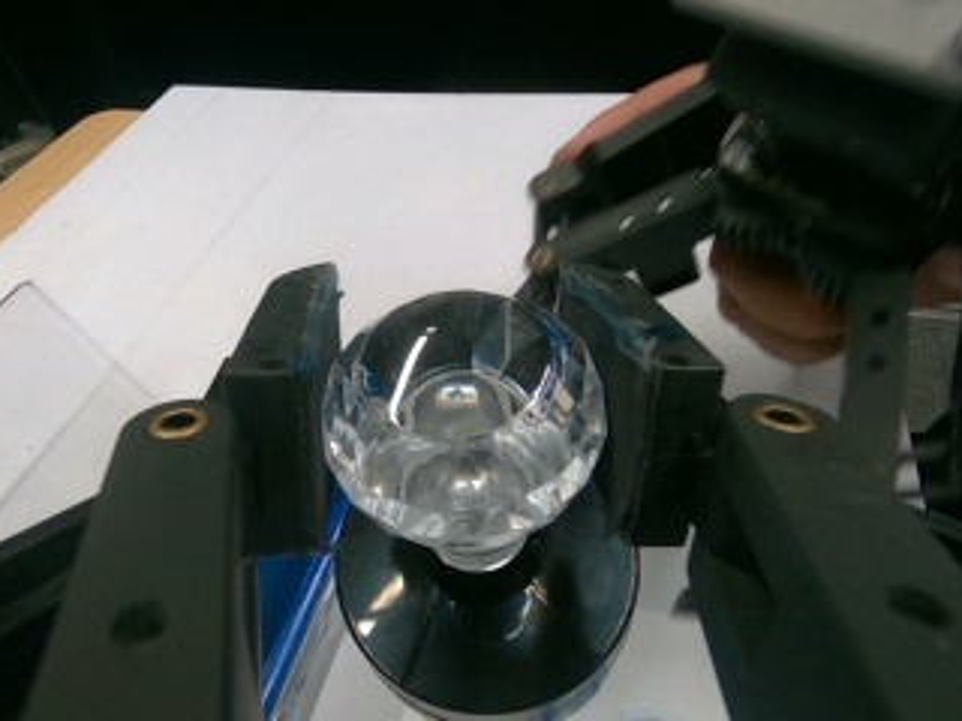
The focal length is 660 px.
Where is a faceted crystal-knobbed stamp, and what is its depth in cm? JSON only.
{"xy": [464, 404], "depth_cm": 8.5}
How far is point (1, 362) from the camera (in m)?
0.22
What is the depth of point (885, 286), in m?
0.14
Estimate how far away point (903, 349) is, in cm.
13.2
